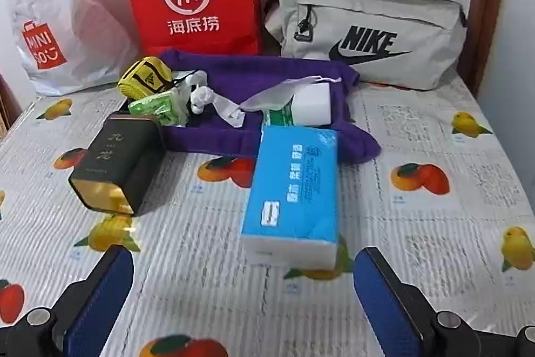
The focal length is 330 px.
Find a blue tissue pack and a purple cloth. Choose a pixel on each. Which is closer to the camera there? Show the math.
Blue tissue pack: pixel (289, 222), depth ≈ 29.4 cm
Purple cloth: pixel (235, 78), depth ≈ 57.8 cm
Compare the depths: 29.4 < 57.8
Answer: blue tissue pack
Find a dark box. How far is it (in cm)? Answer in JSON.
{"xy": [112, 177], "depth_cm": 34.7}
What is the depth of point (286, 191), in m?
0.317
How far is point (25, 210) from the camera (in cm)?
40.4
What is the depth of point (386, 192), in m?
0.376
